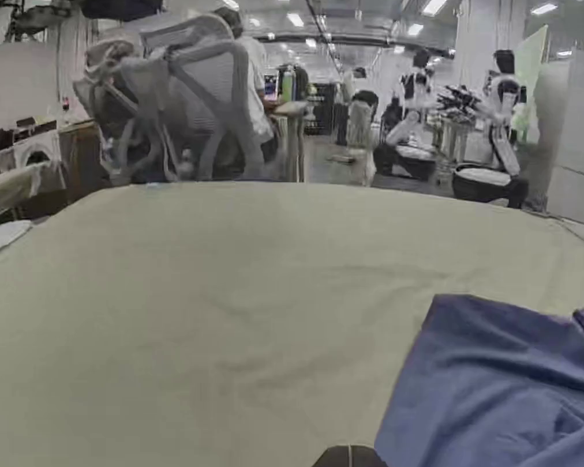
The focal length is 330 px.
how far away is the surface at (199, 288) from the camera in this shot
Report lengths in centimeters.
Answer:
43.7
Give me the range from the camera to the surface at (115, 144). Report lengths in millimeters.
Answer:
1587
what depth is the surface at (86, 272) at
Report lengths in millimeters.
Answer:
499
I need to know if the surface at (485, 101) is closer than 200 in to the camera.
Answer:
Yes.
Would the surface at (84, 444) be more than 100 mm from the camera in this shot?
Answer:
Yes.
